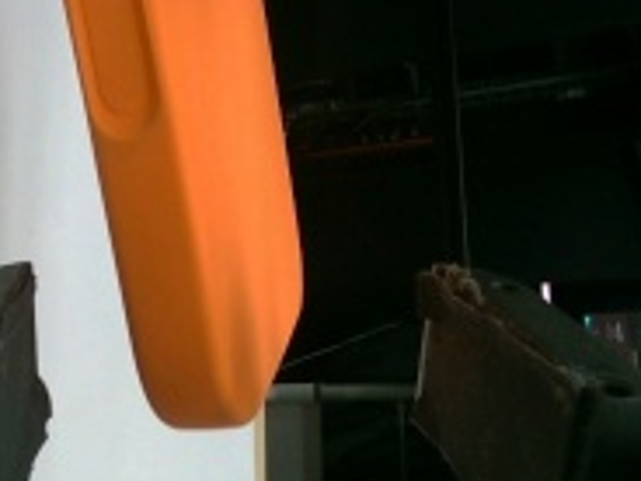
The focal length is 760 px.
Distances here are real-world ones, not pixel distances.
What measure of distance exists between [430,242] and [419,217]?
0.308ft

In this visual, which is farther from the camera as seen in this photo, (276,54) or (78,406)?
(276,54)

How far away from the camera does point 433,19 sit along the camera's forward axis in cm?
128.4

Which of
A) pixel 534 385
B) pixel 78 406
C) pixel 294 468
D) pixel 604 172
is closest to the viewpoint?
pixel 534 385

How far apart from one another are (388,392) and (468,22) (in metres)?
0.76

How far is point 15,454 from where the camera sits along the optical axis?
0.08m

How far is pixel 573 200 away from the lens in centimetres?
182.1

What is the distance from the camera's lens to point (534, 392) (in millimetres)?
81

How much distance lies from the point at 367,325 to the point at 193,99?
1827mm

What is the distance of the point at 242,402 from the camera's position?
3.75 inches

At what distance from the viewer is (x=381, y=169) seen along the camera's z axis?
2069mm

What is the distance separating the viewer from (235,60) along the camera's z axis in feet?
0.36

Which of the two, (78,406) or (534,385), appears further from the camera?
(78,406)

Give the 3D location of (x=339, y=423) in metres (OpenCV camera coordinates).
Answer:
(0.042, 0.447, 1.876)

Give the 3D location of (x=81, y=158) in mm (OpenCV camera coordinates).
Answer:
(-90, -31, 277)

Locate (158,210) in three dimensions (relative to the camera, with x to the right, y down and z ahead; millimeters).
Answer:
(-18, -3, 83)

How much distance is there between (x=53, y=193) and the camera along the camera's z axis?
254mm

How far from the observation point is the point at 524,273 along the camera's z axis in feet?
5.44

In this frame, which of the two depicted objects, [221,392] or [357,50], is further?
[357,50]

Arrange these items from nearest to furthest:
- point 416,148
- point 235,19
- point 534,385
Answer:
point 534,385 < point 235,19 < point 416,148

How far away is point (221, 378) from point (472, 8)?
62.37 inches

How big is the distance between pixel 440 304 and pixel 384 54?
155.8 centimetres

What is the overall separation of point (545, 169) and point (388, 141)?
0.41 metres
